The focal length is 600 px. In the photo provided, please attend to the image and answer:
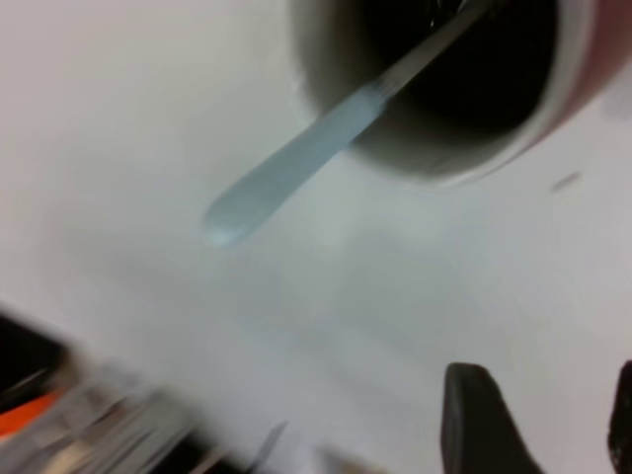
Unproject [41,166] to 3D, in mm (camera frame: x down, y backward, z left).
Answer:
(-58, -466, 206)

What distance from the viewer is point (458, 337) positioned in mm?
319

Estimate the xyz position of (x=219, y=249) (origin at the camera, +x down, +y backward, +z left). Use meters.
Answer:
(0.005, -0.394, 0.060)

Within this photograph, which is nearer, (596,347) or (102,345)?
(596,347)

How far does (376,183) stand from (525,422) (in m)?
0.156

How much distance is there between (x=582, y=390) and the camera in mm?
298

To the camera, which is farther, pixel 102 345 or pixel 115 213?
pixel 102 345

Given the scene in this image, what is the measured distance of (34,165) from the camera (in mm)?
472

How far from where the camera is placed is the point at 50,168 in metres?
0.461

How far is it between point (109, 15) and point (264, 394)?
11.02 inches

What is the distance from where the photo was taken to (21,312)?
63.3cm

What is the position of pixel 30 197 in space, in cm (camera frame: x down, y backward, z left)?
(-3.8, -50.4, 23.3)

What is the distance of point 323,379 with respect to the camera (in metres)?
0.404

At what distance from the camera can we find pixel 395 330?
0.343 m

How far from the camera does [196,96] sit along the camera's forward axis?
32.9cm

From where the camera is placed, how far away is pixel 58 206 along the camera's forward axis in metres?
0.484

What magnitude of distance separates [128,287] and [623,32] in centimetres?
39.6

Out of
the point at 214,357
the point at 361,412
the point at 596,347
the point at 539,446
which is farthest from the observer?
the point at 214,357

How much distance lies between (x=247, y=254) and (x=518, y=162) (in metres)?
0.188

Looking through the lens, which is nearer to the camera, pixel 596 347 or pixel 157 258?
pixel 596 347

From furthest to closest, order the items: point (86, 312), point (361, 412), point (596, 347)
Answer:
point (86, 312) → point (361, 412) → point (596, 347)

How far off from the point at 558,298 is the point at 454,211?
0.201ft

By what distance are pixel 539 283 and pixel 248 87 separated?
0.170 metres
